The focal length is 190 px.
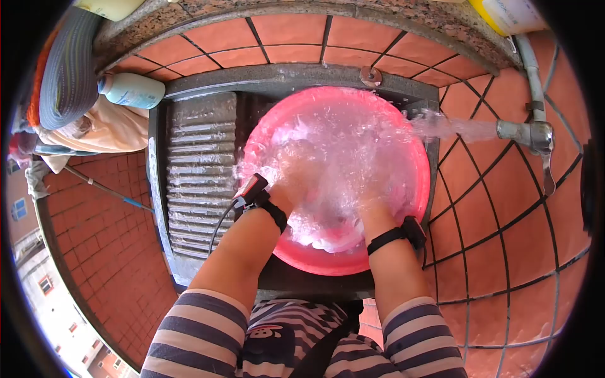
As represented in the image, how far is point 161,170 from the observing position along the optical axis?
1.304 ft

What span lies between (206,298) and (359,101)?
1.366 feet

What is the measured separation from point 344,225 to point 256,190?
0.23m

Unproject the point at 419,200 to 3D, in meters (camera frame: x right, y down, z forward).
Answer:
(0.277, 0.029, 0.390)

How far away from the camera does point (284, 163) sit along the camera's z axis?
1.340ft

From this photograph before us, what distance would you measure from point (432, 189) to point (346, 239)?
0.24 metres

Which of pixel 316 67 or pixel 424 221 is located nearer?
pixel 316 67

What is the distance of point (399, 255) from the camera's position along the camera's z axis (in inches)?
10.85

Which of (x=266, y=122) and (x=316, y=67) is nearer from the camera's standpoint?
(x=316, y=67)

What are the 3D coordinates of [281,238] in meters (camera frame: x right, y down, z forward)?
(-0.050, 0.129, 0.493)

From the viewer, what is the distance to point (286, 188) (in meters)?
0.36

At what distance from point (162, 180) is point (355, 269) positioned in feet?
1.77

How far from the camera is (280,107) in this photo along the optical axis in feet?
1.23

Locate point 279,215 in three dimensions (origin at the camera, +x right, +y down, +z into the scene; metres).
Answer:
(-0.036, 0.046, 0.329)

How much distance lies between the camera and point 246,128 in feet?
1.43

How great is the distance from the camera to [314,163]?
0.40 metres

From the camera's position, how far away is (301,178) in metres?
0.41

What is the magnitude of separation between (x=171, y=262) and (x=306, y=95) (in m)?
0.56

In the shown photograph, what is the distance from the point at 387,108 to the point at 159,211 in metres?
0.59

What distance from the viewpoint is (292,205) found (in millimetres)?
366

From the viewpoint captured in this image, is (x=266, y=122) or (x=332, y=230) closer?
(x=266, y=122)
